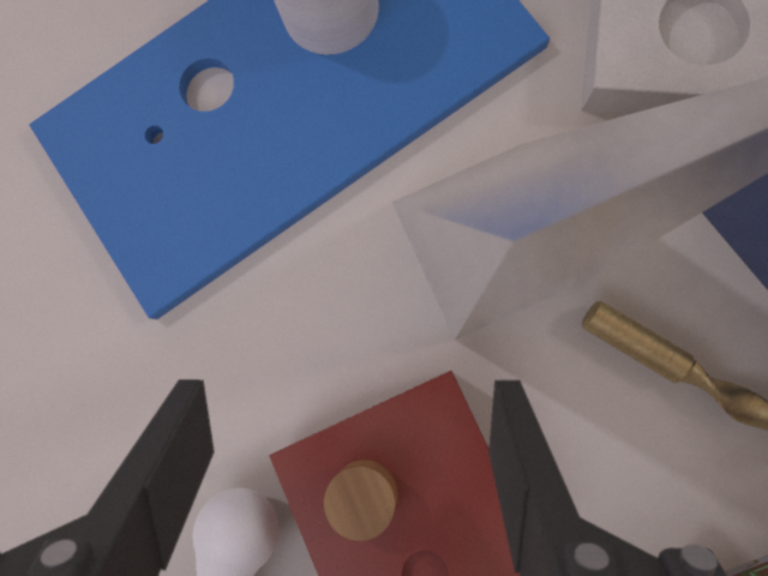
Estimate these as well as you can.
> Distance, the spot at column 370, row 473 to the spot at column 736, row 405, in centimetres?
13.6
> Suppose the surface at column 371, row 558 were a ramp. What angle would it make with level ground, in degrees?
0
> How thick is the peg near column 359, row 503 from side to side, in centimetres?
2.3
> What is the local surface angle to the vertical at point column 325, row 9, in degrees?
0
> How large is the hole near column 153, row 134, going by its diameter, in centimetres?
0.8
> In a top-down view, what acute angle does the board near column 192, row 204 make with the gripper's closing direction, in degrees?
35
